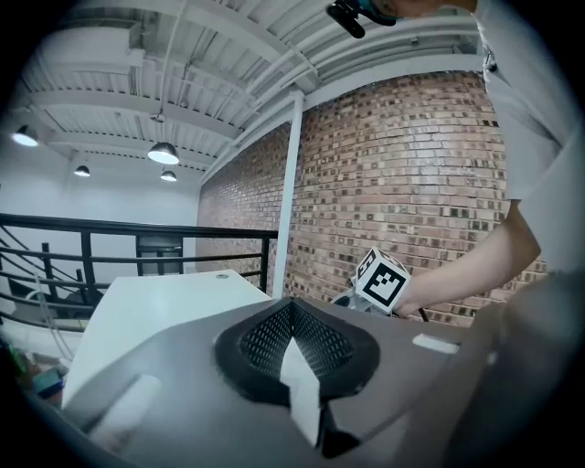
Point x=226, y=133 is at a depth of seven feet.
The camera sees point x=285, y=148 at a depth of five feet.
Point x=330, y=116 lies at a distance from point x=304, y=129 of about one foot.
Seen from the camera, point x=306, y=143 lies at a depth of four feet.
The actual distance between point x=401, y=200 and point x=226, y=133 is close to ten feet.
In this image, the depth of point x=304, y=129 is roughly four feet.
